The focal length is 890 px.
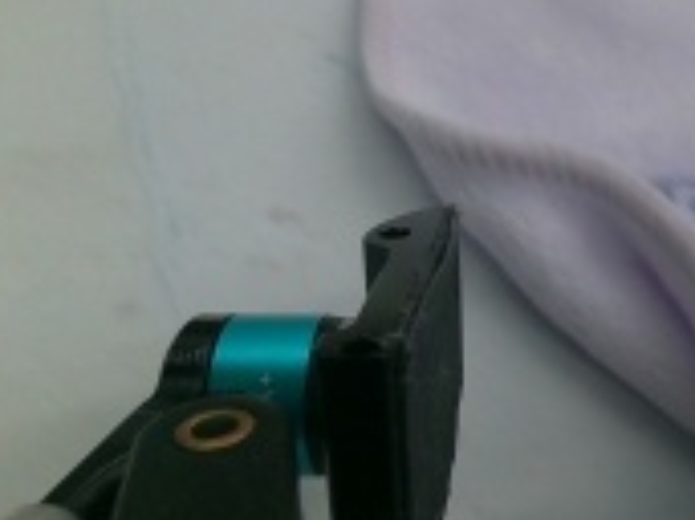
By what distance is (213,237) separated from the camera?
0.465ft

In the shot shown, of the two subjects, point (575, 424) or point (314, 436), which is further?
point (575, 424)

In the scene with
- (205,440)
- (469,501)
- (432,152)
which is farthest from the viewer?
(432,152)

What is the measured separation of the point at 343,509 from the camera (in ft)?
0.254

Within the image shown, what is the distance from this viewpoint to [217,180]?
0.148m

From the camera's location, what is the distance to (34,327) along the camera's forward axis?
0.437 feet

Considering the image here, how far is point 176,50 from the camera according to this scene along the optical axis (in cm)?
16.3

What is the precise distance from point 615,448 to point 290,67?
87 millimetres

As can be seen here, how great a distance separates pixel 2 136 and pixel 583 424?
0.100 metres

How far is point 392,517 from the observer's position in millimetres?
76

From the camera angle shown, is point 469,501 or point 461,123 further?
point 461,123

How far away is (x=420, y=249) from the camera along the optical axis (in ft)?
0.296

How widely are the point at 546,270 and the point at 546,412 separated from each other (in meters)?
0.021

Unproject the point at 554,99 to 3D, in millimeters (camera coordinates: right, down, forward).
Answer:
(38, -30, 159)

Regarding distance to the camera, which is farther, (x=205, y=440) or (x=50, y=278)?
(x=50, y=278)

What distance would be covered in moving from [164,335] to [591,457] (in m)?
0.063

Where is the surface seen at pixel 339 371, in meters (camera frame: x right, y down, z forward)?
(0.000, 0.009, 0.074)

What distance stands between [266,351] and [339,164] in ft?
0.241

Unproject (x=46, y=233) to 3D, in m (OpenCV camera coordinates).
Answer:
(-0.043, -0.004, 0.142)

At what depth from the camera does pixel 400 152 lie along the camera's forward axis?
0.150m

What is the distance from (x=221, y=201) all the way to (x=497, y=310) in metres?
0.048

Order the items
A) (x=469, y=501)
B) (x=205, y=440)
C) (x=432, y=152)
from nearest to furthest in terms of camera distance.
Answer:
1. (x=205, y=440)
2. (x=469, y=501)
3. (x=432, y=152)

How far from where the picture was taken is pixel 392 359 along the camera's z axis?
0.240ft
